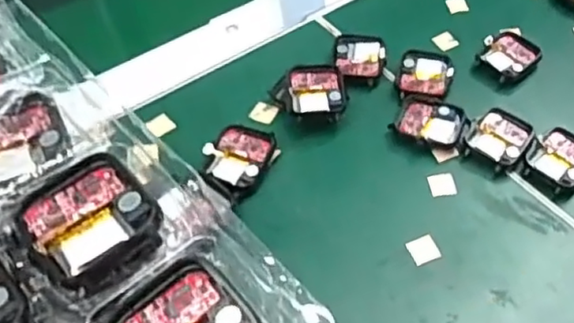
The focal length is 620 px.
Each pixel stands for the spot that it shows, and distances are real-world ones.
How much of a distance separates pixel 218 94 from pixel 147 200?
0.237 m

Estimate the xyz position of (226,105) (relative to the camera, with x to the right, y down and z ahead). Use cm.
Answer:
(-3.8, -3.8, 43.5)

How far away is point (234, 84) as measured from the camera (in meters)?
0.450

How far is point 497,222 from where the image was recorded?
35.1 cm

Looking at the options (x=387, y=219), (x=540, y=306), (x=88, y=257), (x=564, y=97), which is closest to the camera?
(x=88, y=257)

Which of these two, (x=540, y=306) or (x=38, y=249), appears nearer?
(x=38, y=249)

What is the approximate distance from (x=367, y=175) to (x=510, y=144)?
0.094 meters

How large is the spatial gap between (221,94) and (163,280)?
0.256m

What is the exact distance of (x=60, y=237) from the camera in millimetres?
215

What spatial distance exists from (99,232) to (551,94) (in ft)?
1.064

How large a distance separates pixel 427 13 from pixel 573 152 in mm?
172

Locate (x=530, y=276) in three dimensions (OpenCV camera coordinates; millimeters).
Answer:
(137, 64, 329)

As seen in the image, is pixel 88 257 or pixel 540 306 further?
pixel 540 306

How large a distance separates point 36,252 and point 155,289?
41mm

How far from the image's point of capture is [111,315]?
196 mm

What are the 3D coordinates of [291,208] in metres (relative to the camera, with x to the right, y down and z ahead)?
(0.005, 0.028, 0.379)

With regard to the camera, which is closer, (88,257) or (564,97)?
(88,257)

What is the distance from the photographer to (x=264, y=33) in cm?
47.2

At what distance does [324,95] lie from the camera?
40.6cm

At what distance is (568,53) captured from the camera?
43.0 centimetres

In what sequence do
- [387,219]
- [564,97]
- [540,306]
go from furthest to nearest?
[564,97] → [387,219] → [540,306]

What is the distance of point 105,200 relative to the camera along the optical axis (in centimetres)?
22.2

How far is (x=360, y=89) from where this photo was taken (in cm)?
42.3
